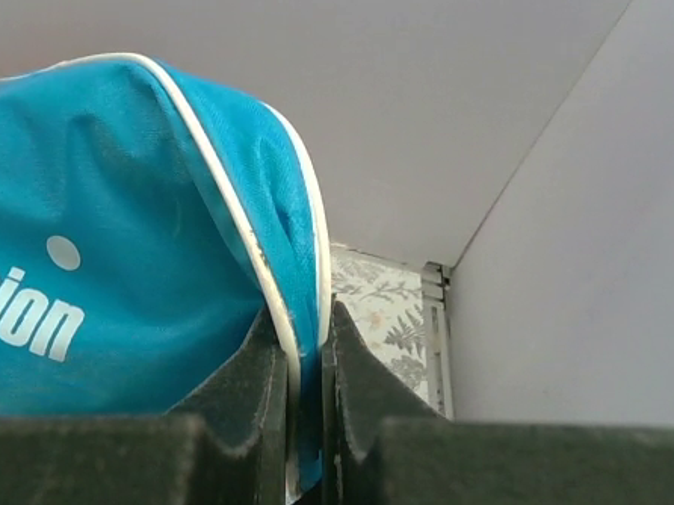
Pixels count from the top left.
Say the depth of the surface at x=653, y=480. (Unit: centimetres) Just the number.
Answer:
3.3
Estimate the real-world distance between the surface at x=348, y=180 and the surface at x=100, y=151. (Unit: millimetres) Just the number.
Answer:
671
